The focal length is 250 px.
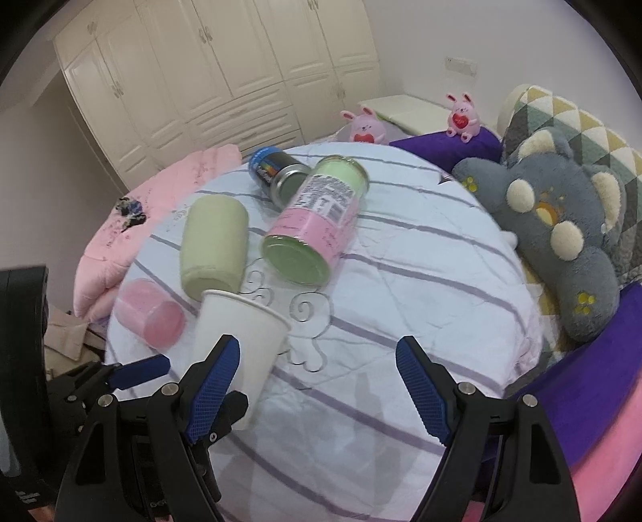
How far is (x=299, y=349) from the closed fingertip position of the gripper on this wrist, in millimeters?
70

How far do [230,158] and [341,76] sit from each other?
1.137 meters

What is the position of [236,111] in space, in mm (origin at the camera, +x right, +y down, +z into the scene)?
(-607, -1238, 1507)

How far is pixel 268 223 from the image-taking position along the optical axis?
31.0cm

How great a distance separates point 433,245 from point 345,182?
0.343 ft

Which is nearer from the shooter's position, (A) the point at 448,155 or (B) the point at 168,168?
(A) the point at 448,155

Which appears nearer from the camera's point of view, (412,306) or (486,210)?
(412,306)

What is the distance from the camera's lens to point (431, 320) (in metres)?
0.177

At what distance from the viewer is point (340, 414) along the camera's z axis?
0.152 metres

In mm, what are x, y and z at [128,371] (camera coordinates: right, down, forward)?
(-142, 72, 136)

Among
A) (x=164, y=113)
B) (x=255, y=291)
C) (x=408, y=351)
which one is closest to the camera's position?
(x=408, y=351)

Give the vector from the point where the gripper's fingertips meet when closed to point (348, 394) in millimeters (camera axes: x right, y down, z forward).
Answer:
(21, 47, 31)

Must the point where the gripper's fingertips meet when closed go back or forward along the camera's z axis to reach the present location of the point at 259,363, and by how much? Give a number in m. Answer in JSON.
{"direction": "forward", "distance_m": 0.026}

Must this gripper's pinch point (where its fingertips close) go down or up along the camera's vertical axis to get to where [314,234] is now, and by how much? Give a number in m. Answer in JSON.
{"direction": "up", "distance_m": 0.068}

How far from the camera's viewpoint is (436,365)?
0.280ft

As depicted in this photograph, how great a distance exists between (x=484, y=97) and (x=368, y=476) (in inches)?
54.38

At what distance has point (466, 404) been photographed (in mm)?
62

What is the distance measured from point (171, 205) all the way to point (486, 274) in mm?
1070

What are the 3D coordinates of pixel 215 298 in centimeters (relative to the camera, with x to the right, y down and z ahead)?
(-6.7, 1.5, 15.5)

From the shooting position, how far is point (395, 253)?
0.742 ft

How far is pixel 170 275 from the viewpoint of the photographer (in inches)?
11.96

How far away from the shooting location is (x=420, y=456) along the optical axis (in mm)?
119

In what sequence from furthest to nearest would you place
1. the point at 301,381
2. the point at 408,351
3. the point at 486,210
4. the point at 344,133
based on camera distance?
1. the point at 344,133
2. the point at 486,210
3. the point at 301,381
4. the point at 408,351

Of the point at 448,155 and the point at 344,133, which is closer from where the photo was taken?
the point at 448,155

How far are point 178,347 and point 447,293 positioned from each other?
0.264m

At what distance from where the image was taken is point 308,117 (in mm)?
1681

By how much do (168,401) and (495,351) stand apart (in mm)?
206
